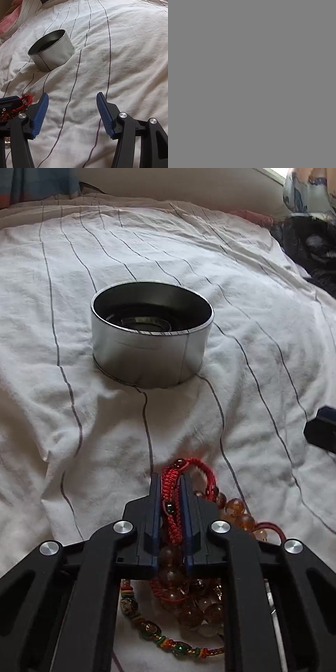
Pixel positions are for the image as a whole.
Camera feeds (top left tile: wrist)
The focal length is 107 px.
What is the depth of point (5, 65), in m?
0.286
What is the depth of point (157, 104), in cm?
9.2
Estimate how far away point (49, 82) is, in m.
0.178
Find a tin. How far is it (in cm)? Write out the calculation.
Position in the image: (53, 57)
Endpoints: (33, 61), (70, 40)
Span in the image = √((70 - 33)² + (61 - 40)²) = 43 px
True span ≈ 8.8 cm
Depth = focal length × true span / span in the image = 107 × 8.8 / 43 = 21.9 cm
